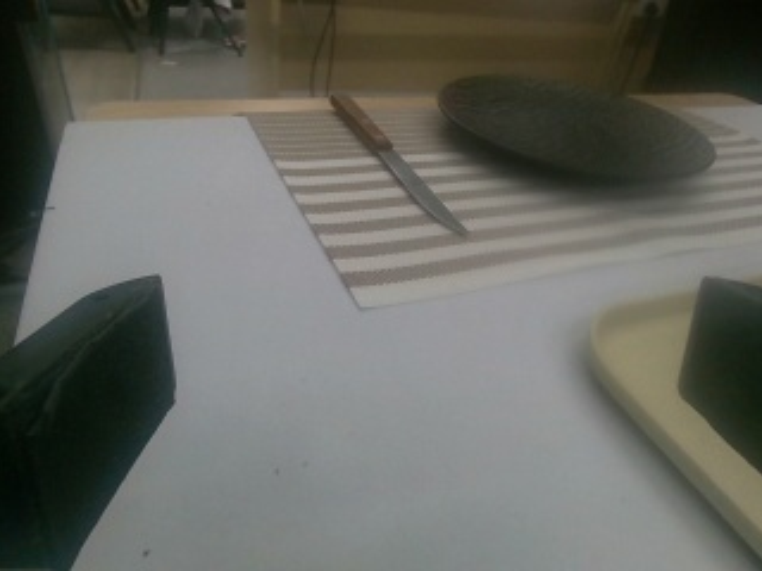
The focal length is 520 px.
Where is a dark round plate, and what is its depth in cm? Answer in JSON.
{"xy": [575, 127], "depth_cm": 42.0}
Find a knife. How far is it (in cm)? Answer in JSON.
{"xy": [398, 165], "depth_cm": 34.3}
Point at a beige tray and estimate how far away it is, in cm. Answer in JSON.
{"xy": [653, 381], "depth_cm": 20.8}
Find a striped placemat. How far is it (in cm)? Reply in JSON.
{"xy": [532, 224], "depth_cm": 30.0}
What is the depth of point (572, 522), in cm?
15.8
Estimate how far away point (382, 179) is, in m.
0.33
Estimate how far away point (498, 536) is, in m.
0.15
